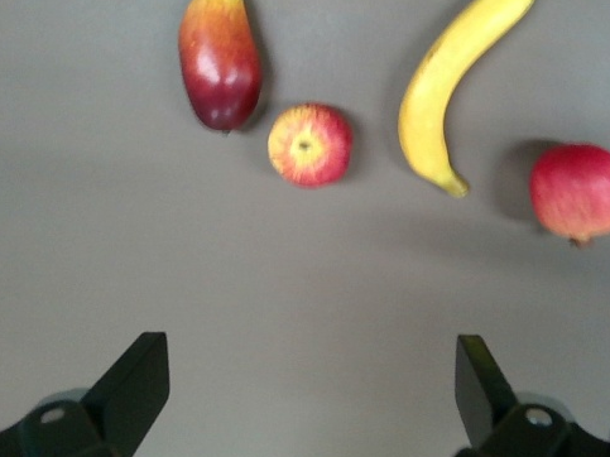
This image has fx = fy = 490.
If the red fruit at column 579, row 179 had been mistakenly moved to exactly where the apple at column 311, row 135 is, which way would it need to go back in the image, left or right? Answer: right
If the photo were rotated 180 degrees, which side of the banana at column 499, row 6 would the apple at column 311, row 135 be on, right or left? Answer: right
